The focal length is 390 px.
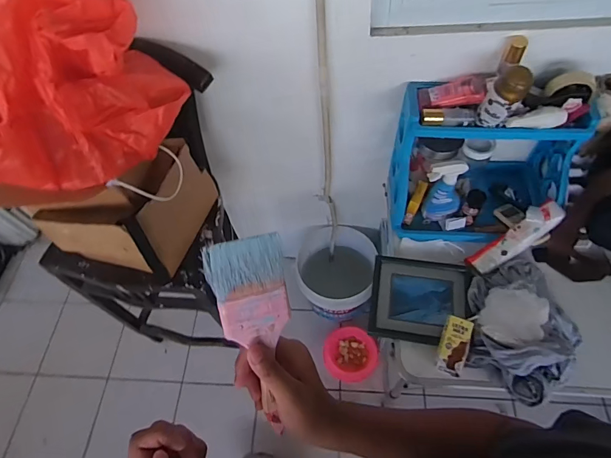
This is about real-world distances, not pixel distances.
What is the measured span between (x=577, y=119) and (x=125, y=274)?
1100mm

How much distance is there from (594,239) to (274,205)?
929mm

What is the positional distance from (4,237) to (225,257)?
7.236 feet

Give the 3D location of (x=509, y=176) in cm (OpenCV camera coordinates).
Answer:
(57.3, -14.8, 109.3)

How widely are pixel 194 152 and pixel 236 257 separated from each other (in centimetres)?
75.6

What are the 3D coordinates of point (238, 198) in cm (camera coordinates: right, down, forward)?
(-23.5, -10.5, 136.1)

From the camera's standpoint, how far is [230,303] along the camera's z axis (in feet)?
1.092

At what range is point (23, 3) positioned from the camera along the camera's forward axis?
0.589 m

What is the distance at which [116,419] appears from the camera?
1.537 meters

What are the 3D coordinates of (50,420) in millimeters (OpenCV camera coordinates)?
(-1029, 771, 1569)

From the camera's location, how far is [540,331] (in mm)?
837

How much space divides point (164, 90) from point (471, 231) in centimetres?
84.7

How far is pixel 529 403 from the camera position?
783 millimetres

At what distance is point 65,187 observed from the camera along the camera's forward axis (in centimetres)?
71.9

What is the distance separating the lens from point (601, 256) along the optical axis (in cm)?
100.5

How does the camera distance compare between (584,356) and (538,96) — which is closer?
(538,96)

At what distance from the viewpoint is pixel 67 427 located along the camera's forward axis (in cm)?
154.3

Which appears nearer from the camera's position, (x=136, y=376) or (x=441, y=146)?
(x=441, y=146)

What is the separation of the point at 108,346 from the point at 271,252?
162.5cm

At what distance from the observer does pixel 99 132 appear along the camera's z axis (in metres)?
0.698

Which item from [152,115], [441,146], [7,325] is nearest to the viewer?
[152,115]

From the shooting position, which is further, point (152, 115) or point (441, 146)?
point (441, 146)

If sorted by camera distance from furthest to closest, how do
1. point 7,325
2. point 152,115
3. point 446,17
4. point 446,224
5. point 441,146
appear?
point 7,325 > point 446,224 > point 441,146 > point 446,17 > point 152,115
